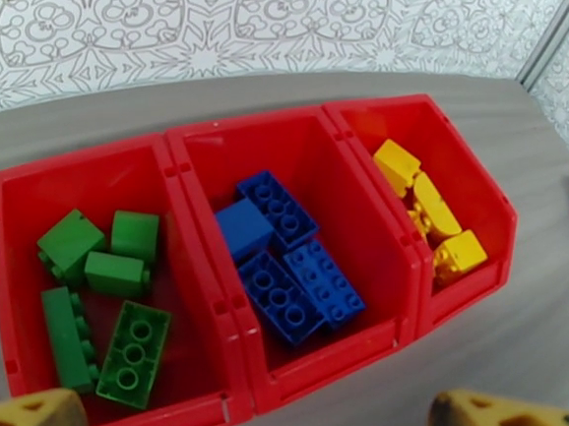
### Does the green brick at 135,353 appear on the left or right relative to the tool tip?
left

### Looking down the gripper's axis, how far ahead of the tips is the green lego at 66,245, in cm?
about 16.0 centimetres

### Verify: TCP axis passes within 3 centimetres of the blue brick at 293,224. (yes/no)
no

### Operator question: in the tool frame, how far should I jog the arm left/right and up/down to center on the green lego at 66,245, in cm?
left: 12.2 centimetres and down: 4.5 centimetres

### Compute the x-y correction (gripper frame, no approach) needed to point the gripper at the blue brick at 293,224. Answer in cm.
right: 3.2 centimetres and down: 5.8 centimetres

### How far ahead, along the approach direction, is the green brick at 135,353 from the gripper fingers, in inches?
about 4.7 inches

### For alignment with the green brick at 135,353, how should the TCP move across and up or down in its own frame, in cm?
left: 7.2 centimetres and down: 9.9 centimetres

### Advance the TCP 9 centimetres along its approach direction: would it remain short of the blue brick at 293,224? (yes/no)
yes

